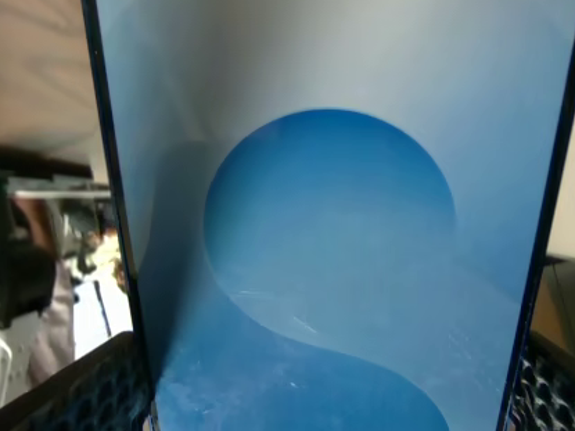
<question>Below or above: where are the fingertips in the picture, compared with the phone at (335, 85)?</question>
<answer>below</answer>
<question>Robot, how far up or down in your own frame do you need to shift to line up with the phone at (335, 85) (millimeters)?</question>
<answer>58 up</answer>
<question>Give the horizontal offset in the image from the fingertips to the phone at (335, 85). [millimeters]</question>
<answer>3 to the right</answer>
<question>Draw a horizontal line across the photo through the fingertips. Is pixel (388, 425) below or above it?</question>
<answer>below</answer>
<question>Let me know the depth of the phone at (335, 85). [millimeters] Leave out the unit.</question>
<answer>67</answer>
